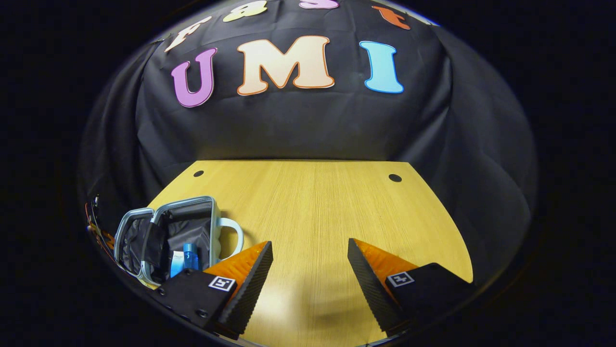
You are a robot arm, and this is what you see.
Along the camera's viewing axis, how much farther is the spot at [313, 218] than the spot at [263, 290]? (in cm) Write numbers in words. Answer: eighteen centimetres
How much distance separates the camera from the spot at [347, 163]? (in cm) Write numbers in words. Answer: sixty-four centimetres
Distance between the spot at [347, 163] and the spot at [270, 221] please
(in cm) Write numbers in words. Answer: forty-two centimetres
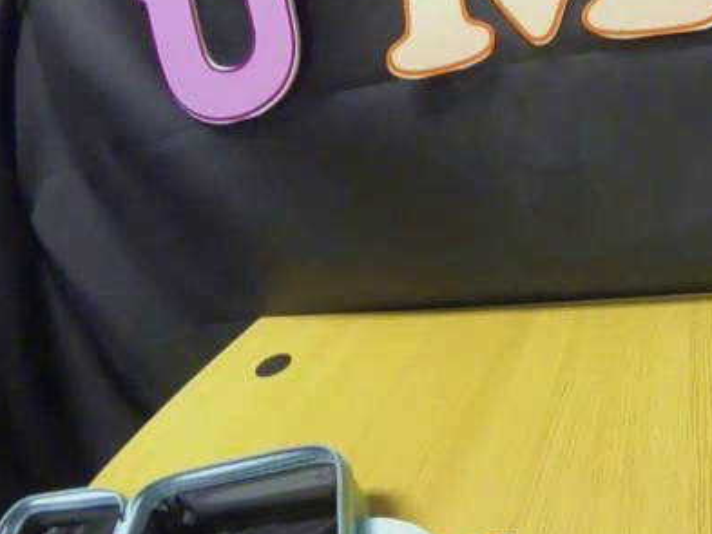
Along the camera's viewing axis, how much farther is the spot at [580, 323] than the spot at [209, 518]? (in cm) Write numbers in words. Answer: fourteen centimetres
How much distance separates the camera from the spot at [459, 149]? (in cm) Write numbers in words. Answer: sixty-four centimetres
Distance between the spot at [654, 514] and the spot at [339, 277] please
(in cm) Write numbers in words. Answer: fifty-four centimetres
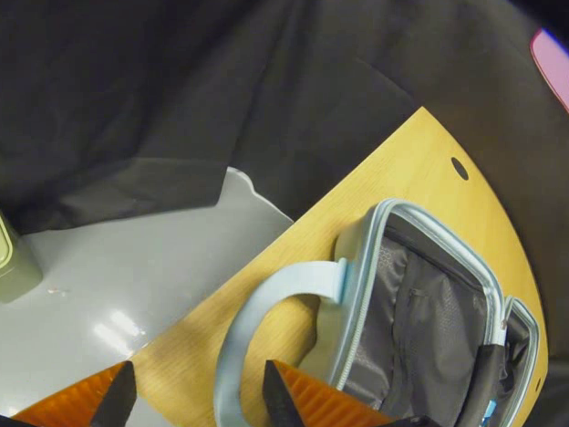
Along the camera's viewing axis, how much farther is the spot at [168, 130] than the spot at [15, 140]? (in cm) Write numbers in words. Answer: thirty-seven centimetres
How much distance separates the camera from the spot at [328, 280]? (in cm) Write numbers in words. Answer: seventeen centimetres
Distance between the spot at [168, 130] and the spot at [102, 290] please
(in cm) Write numbers in words. Answer: fifty-six centimetres
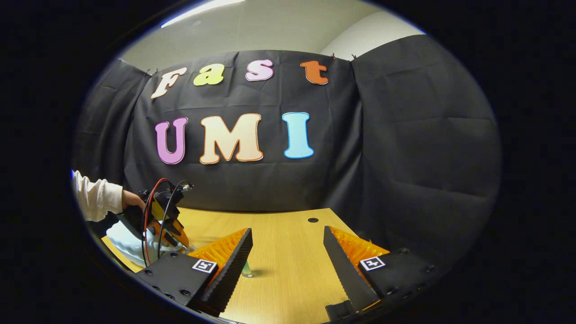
Along the camera's viewing axis, how much farther is the spot at [267, 203] than the spot at [217, 227]? (in cm) Write numbers in words. Answer: twenty centimetres
How much distance separates the camera from the spot at [378, 217]? (in cm) Write numbers in words. Answer: seventy-two centimetres
Distance between the spot at [402, 210] and the spot at [235, 75] please
(in cm) Write numbers in words. Answer: one hundred thirty-seven centimetres
